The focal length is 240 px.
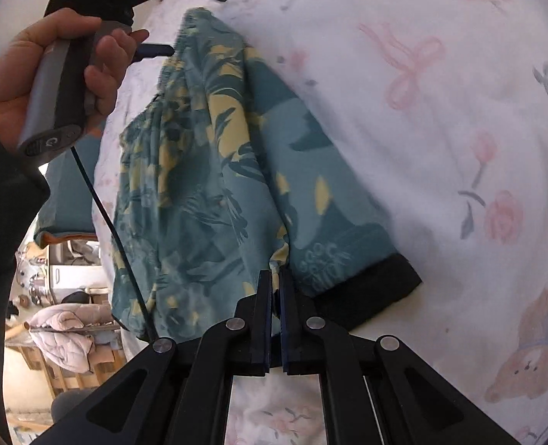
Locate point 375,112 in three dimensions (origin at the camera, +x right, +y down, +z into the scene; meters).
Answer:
(0.055, -0.060, 0.110)

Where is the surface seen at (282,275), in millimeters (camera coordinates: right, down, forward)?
(4, 26, 114)

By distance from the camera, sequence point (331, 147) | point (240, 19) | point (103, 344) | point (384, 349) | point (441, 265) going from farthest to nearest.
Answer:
1. point (103, 344)
2. point (240, 19)
3. point (331, 147)
4. point (441, 265)
5. point (384, 349)

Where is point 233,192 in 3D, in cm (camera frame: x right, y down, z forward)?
(-2.4, -1.8, 13.8)

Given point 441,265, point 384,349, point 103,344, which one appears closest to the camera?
point 384,349

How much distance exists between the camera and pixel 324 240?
116mm

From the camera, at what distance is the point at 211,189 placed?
0.627 feet

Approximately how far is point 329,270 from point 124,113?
0.652 m

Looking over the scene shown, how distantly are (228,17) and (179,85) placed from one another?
0.376ft

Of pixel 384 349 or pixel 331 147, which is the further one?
pixel 331 147

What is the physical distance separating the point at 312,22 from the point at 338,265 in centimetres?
17.9

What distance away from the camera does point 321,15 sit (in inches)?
5.03

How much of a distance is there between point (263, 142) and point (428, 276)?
0.124 metres

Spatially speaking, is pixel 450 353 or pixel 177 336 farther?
pixel 177 336

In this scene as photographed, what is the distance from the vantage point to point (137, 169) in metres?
0.293

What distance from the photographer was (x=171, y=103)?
235mm

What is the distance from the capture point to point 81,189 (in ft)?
1.679

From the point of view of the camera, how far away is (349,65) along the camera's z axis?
118 mm

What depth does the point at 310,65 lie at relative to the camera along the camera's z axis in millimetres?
137

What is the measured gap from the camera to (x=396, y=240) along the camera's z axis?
0.346 feet

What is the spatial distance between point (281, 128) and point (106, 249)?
0.555 metres

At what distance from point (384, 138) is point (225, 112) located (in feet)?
0.344

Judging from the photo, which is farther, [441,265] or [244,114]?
[244,114]
